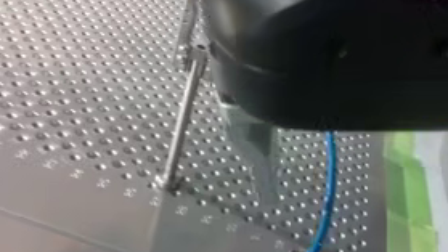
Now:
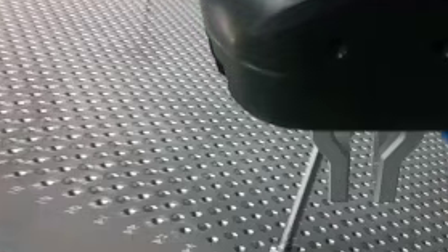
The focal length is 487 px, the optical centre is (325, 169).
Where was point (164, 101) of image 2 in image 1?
[68, 34]
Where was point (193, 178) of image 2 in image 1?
[88, 111]
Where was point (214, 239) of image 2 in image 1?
[102, 167]
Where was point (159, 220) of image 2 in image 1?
[51, 147]
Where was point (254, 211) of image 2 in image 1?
[145, 143]
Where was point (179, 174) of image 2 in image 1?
[74, 106]
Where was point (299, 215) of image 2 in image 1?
[179, 148]
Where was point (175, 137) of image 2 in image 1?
[75, 70]
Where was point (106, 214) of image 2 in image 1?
[0, 139]
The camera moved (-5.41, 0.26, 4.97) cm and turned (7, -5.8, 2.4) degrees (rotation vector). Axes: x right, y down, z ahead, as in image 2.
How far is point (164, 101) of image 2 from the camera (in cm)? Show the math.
In image 1: (68, 34)
Lens distortion: small
Corrected for the turn = (68, 34) rotated by (-7, 5.8, -2.4) degrees = (129, 110)
Parallax in x = 129 - 164 = -35 px
Pixels from centre = 129 - 325 = -196 px
Depth = (focal length * move right - pixels from centre * move ahead) / parallax = (487 * (-5.41) - (-196) * 4.97) / (-35) = (-2634.67 - (-974.12)) / (-35) = -1660.55 / (-35) = 47.4 cm
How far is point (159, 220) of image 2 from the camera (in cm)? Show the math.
In image 1: (51, 147)
Lens distortion: small
Corrected for the turn = (51, 147) rotated by (-7, 5.8, -2.4) degrees = (112, 216)
Parallax in x = 112 - 159 = -47 px
Pixels from centre = 112 - 325 = -213 px
Depth = (focal length * move right - pixels from centre * move ahead) / parallax = (487 * (-5.41) - (-213) * 4.97) / (-47) = (-2634.67 - (-1058.61)) / (-47) = -1576.06 / (-47) = 33.5 cm
